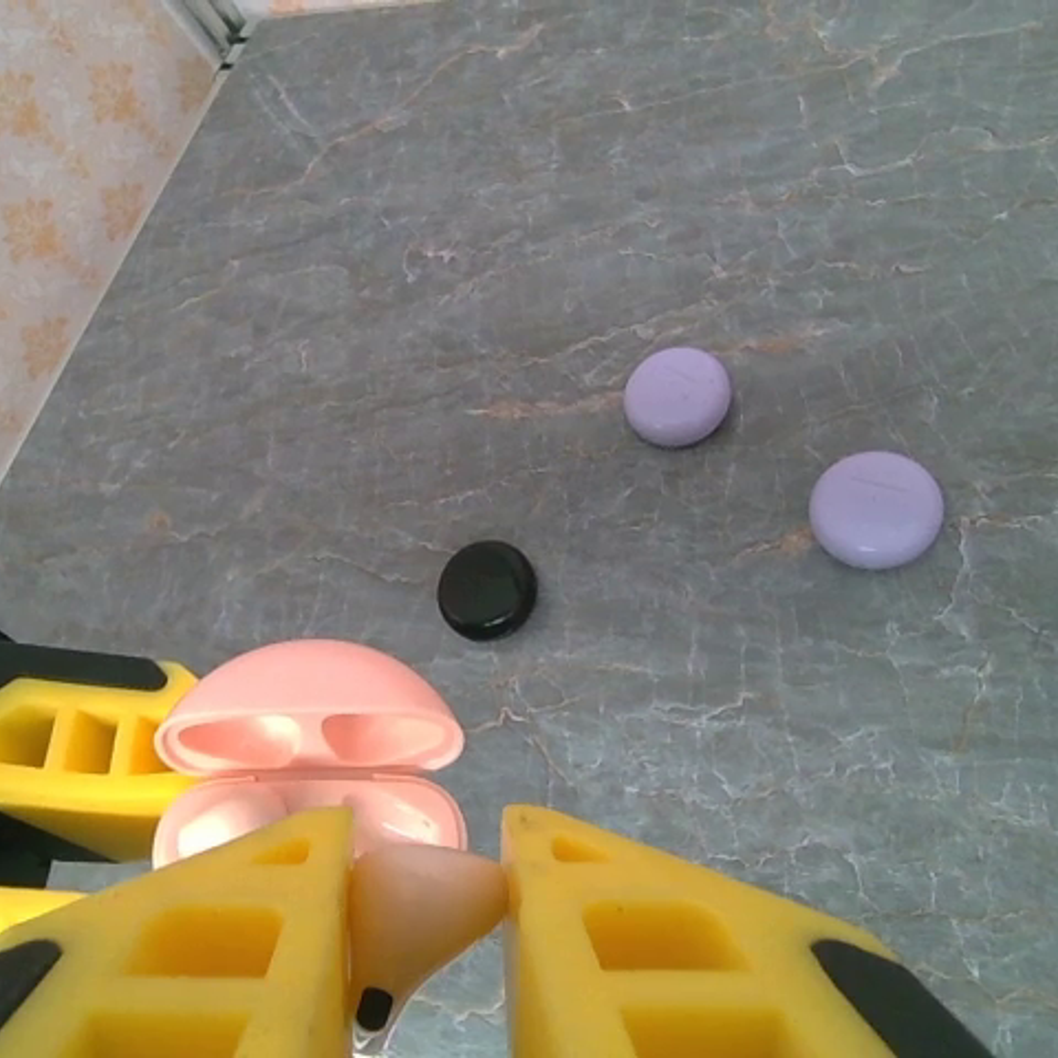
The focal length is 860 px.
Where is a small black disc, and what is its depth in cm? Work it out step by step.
Location: (488, 587)
Edges: (437, 590), (536, 590)
Size in the image = 536 - 437 = 99 px
Physical size ≈ 4.8 cm
Depth = focal length × physical size / size in the image = 860 × 4.8 / 99 = 41.7 cm
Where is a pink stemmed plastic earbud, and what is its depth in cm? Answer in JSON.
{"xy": [428, 893], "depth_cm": 8.7}
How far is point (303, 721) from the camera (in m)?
0.132
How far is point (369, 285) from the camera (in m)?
0.548
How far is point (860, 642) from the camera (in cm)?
34.6
